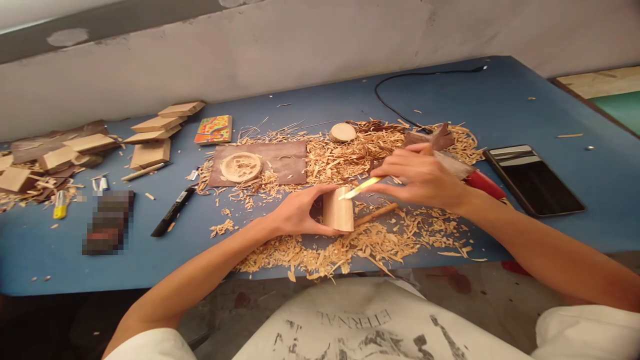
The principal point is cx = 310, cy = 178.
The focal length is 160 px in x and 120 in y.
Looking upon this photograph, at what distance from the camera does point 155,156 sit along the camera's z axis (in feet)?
1.281

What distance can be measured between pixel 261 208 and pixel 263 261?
12.4 centimetres

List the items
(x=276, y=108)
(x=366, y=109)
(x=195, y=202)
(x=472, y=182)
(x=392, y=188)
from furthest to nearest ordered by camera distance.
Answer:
(x=276, y=108) → (x=366, y=109) → (x=195, y=202) → (x=472, y=182) → (x=392, y=188)

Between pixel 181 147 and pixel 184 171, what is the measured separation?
0.097 m

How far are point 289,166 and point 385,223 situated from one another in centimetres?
23.7

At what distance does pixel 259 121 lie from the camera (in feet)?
1.385

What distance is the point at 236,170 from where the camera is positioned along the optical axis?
0.351 m

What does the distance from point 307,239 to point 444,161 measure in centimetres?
31.7

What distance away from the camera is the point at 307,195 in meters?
0.244

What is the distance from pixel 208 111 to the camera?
1.556ft

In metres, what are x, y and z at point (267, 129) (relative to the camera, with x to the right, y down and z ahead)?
(-0.110, -0.167, 0.407)

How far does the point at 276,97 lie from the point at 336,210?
0.460m

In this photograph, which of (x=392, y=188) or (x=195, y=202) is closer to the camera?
(x=392, y=188)

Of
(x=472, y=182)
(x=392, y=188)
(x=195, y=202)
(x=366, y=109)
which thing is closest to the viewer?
(x=392, y=188)

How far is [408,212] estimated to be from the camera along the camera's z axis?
0.935 ft

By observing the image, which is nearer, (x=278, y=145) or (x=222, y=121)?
(x=278, y=145)

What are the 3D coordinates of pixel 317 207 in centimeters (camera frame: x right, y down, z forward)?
(1.5, 7.7, 31.0)

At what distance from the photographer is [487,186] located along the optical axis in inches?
10.49

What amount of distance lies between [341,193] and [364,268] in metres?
0.168

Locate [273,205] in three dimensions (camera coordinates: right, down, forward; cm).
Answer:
(-7.5, 7.3, 32.4)

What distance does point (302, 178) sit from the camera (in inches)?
13.04

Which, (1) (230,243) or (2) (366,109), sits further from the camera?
(2) (366,109)

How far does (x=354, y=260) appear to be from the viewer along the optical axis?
26.2cm
